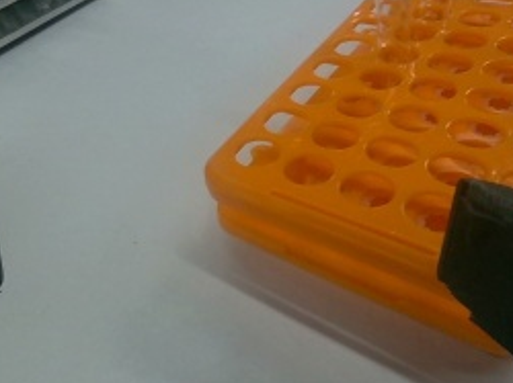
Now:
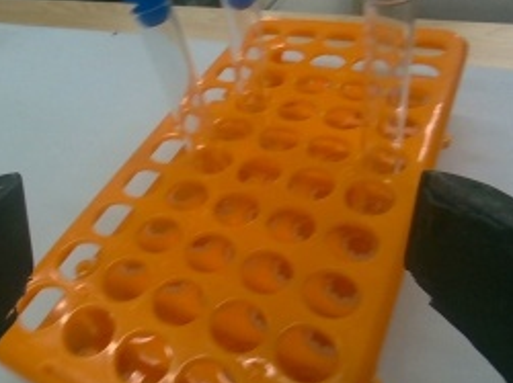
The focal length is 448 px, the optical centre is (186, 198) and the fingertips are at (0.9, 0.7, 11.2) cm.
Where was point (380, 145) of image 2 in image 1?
out of view
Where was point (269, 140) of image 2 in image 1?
[455, 40]
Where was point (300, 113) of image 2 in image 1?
[482, 22]
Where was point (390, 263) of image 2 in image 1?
out of view
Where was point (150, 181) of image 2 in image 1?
[333, 72]
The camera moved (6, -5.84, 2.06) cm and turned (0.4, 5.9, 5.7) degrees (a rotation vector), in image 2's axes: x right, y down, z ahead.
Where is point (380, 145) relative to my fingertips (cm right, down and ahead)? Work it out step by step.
Match in image 1: out of view, so can't triangulate
Estimated depth ≈ 17.6 cm
Right of the camera = (x - centre x) × depth / focal length = (380 - 186) × 17.6 / 448 = 7.6 cm
Down from the camera = (y - centre y) × depth / focal length = (145 - 198) × 17.6 / 448 = -2.1 cm
From the fingertips = (right, down, depth) - fingertips = (7.6, -2.1, 17.6) - (0.9, 0.7, 11.2) = (6.7, -2.8, 6.4) cm
If I closed now, would that point be between the fingertips? no
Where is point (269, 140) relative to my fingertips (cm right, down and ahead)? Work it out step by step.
Match in image 1: (455, 40)
Lens distortion: small
Corrected for the turn = (455, 40) rotated by (-0.4, -5.9, -5.7) degrees = (380, 29)
Shift in x = 380 - 269 = 111 px
Pixels from centre = 380 - 186 = 194 px
Depth = (focal length × move right - pixels from centre × move ahead) / shift = (448 × 6 - 194 × 2.06) / 111 = (2688 - 399.64) / 111 = 2288.36 / 111 = 20.6 cm
Right of the camera = (x - centre x) × depth / focal length = (269 - 186) × 20.6 / 448 = 3.8 cm
Down from the camera = (y - centre y) × depth / focal length = (140 - 198) × 20.6 / 448 = -2.7 cm
From the fingertips = (right, down, depth) - fingertips = (3.8, -2.7, 20.6) - (0.9, 0.7, 11.2) = (2.9, -3.4, 9.4) cm
If I closed now, would that point be between the fingertips? no
